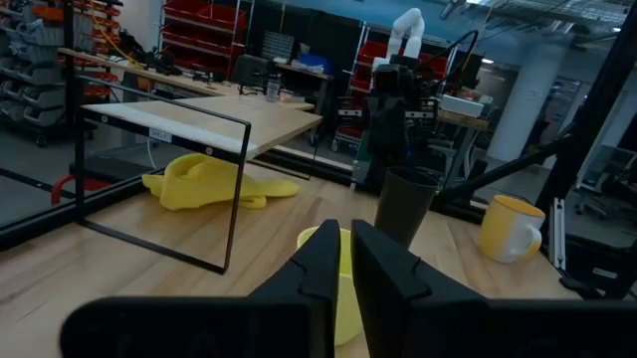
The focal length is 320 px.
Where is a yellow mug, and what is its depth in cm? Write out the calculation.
Position in the image: (510, 243)
Edge pixels: (502, 261), (522, 201)
Span in the image = √((522 − 502)² + (261 − 201)²) = 63 px
Real span ≈ 11.7 cm
Distance from the camera = focal length × real span / span in the image = 320 × 11.7 / 63 = 59.4 cm
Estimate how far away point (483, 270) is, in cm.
52.9
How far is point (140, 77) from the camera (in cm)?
244.3
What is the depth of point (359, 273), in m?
0.09
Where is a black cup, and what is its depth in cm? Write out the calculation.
Position in the image: (410, 188)
Edge pixels: (382, 194), (424, 215)
Span in the image = √((424 − 382)² + (215 − 194)²) = 47 px
Real span ≈ 6.7 cm
Distance from the camera = focal length × real span / span in the image = 320 × 6.7 / 47 = 45.6 cm
